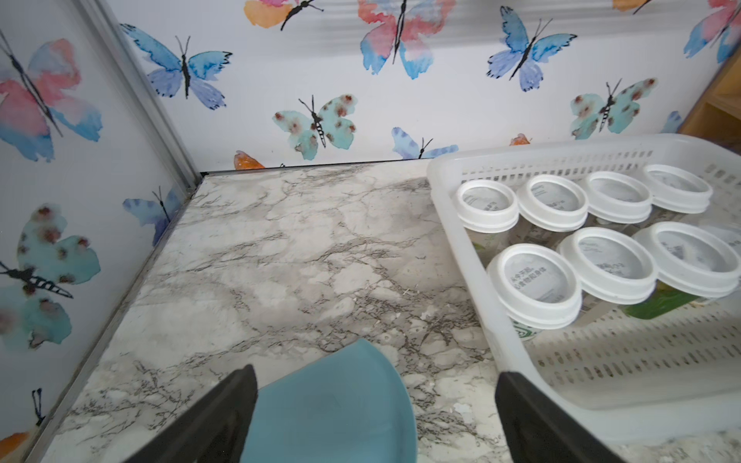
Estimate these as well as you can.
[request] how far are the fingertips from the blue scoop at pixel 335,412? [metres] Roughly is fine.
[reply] Around 0.16m to the blue scoop at pixel 335,412.
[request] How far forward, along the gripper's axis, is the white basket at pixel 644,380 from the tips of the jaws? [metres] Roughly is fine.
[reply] Roughly 0.09m.
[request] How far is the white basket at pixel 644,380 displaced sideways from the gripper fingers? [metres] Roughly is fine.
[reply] Around 0.25m to the right.
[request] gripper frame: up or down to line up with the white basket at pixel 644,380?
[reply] It's down in the gripper's frame.
